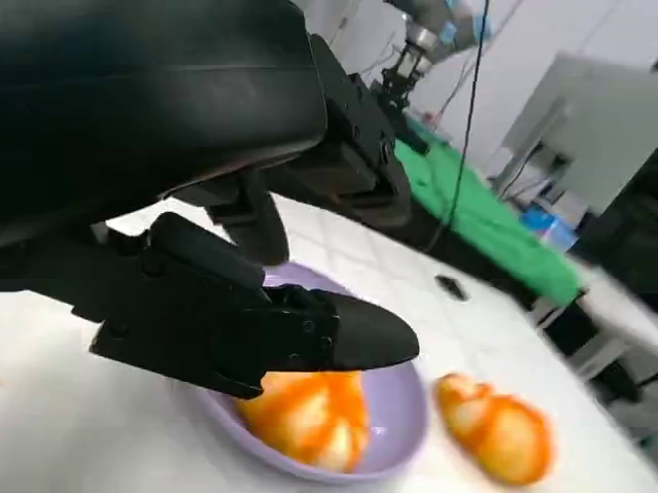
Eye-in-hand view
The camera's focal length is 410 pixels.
> Which one is closer up, the bread @ [309, 414] or the plate @ [395, 416]?
the bread
> Estimate the camera's range to point [582, 196]. (Unit: centimeters)
100.8 cm
> quick q: point [544, 238] under 49 cm from the cam? Write 1 for yes and 0 for no.
0
